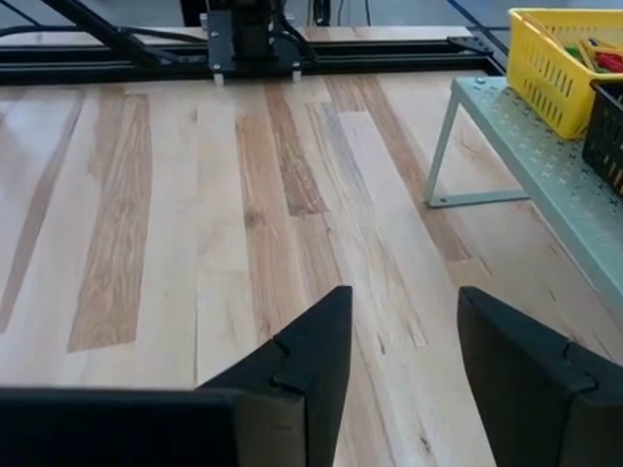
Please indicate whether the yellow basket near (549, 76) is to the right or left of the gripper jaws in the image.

right

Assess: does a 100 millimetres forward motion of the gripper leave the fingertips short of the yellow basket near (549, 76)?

Yes

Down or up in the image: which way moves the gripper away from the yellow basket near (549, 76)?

down

